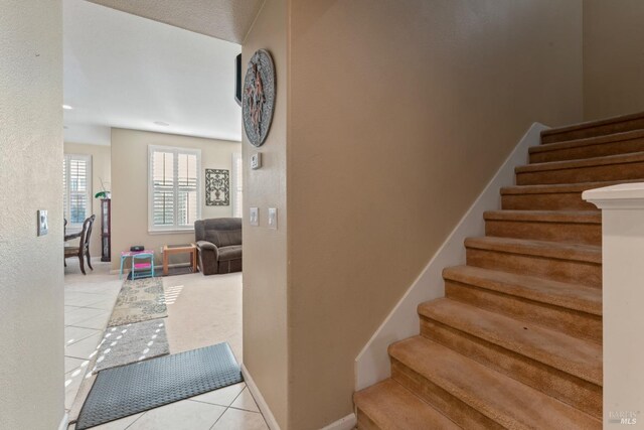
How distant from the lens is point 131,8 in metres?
1.67

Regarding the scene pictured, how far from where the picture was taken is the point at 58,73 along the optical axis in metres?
1.44

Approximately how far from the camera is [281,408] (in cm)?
142

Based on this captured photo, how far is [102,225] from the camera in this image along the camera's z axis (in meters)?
6.32

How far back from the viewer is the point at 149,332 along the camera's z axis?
2.76 metres

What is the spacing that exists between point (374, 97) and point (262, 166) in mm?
758

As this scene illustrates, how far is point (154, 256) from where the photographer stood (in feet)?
18.3

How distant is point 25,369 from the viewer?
1064 millimetres

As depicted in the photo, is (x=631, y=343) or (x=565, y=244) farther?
(x=565, y=244)

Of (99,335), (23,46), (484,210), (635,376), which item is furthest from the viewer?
(99,335)

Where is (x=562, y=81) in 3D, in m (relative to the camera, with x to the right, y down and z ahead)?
(2.51, -1.39, 2.89)

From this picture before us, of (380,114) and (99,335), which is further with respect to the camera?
(99,335)

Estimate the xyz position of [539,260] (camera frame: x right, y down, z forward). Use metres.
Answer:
(1.28, 0.27, 1.63)

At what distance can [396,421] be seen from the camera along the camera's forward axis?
1.28 meters

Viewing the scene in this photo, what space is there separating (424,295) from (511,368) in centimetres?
57

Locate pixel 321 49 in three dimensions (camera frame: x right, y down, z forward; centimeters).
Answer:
(0, -83, 139)

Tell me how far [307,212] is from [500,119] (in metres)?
1.95

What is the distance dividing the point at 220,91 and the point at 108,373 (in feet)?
10.7

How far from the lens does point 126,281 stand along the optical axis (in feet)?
15.5

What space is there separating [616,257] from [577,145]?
2169 mm

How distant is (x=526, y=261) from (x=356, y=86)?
1448 mm

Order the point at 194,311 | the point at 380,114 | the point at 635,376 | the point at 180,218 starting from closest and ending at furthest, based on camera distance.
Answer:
the point at 635,376
the point at 380,114
the point at 194,311
the point at 180,218

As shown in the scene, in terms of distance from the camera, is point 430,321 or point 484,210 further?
point 484,210
